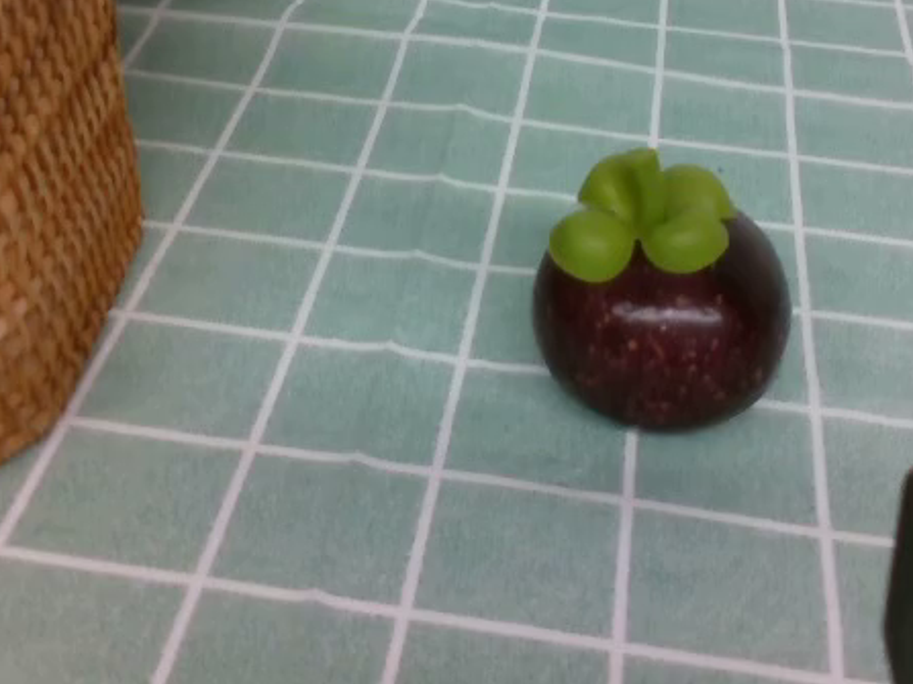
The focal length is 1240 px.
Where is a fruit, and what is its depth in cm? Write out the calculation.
Position in the image: (660, 303)
Endpoints: (620, 418), (711, 173)
Apparent size = √((711 - 620)² + (418 - 173)²) = 261 px
Real size ≈ 6.6 cm
Depth = focal length × real size / apparent size = 1240 × 6.6 / 261 = 31.4 cm
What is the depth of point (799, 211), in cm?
40.3
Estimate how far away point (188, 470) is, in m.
0.308
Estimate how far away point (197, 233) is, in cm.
37.8
